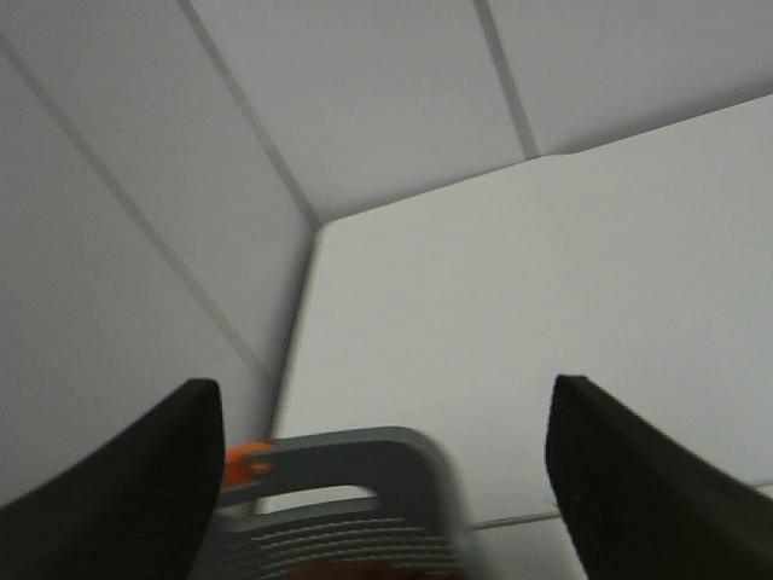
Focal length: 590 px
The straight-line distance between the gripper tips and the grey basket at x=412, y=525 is 31 cm.
